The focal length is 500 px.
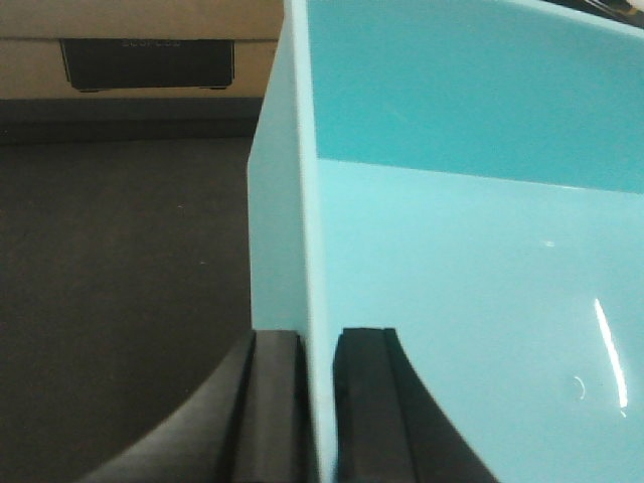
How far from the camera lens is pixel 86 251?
0.66 metres

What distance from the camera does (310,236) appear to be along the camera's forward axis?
0.12 meters

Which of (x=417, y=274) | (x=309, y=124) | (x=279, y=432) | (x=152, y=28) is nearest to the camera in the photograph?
(x=279, y=432)

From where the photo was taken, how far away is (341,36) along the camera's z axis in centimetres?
18.9

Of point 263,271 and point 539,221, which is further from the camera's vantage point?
point 539,221

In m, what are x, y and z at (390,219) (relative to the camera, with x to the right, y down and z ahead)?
(0.039, 0.000, 0.240)

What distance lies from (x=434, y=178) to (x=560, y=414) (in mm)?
125

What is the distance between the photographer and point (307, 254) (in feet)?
0.38

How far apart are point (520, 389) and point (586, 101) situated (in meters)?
0.14

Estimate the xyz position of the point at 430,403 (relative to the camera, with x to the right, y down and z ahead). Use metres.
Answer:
(0.020, 0.031, 0.084)

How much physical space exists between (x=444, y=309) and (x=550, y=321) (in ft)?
0.20

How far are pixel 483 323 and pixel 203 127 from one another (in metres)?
0.75

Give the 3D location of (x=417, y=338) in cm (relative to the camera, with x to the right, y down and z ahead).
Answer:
(4.7, 5.2, 21.9)

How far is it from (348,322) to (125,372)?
40.0 centimetres

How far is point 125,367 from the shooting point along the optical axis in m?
0.54

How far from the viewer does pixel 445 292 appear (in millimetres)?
233

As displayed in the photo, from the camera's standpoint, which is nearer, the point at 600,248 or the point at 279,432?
the point at 279,432

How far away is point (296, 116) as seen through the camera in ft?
0.44

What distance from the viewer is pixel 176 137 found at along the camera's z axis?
89.9cm

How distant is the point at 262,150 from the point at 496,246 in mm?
131

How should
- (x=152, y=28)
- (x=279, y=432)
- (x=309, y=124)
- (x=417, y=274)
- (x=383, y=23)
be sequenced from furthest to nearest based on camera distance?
(x=152, y=28) > (x=417, y=274) > (x=383, y=23) > (x=309, y=124) > (x=279, y=432)

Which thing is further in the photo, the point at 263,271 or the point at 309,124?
the point at 263,271

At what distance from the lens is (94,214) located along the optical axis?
2.367 ft
